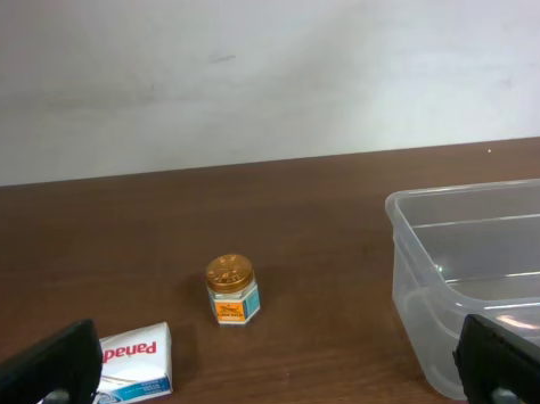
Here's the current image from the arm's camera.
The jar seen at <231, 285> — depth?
29.2 cm
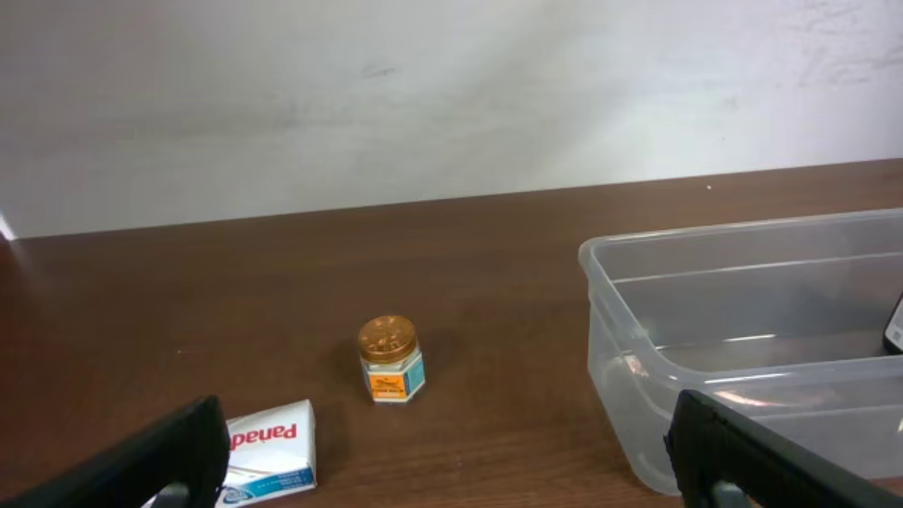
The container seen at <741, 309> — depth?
32.4 cm
